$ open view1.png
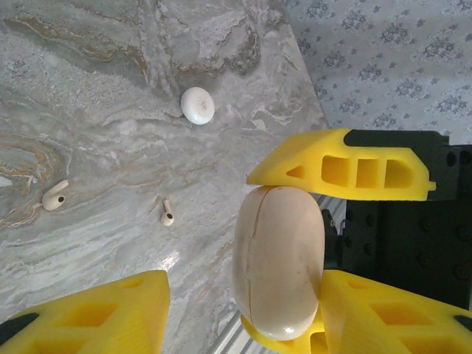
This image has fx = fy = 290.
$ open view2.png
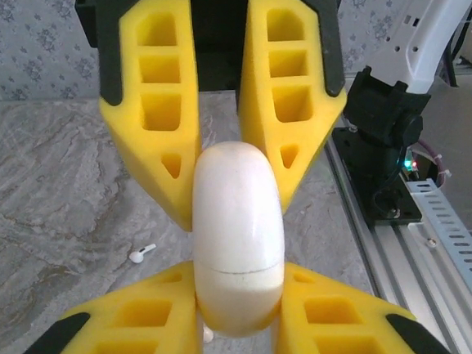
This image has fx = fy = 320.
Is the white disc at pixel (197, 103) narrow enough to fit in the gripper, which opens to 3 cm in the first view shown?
no
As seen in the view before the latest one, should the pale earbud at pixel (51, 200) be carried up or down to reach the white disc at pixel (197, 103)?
up
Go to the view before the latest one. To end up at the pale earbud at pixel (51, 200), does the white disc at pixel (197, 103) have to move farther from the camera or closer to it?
closer
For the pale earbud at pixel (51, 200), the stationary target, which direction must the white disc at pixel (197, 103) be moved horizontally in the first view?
left
